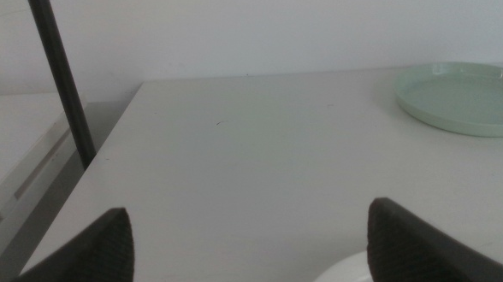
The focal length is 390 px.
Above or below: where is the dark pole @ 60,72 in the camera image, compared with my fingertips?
In the camera image, the dark pole @ 60,72 is above the fingertips.
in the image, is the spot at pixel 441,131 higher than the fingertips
Yes.
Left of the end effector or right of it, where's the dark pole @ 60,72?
I'd say left.
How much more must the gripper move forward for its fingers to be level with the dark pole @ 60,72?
That'd be 29.2 cm.
